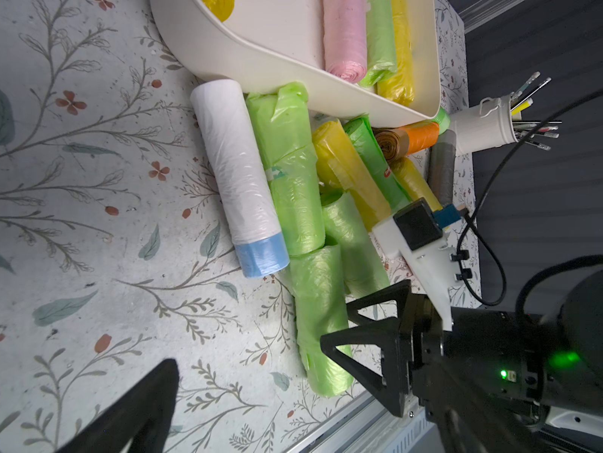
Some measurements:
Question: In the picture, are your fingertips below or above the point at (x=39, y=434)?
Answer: Above.

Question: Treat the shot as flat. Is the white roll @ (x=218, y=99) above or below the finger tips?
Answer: Above.

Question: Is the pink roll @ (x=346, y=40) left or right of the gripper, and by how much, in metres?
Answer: 0.051 m to the right.

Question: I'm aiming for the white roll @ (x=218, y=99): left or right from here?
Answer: Left.

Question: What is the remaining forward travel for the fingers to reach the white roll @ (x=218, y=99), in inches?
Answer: 5.7 in.

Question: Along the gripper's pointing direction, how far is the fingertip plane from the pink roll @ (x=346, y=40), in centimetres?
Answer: 28.4 cm.

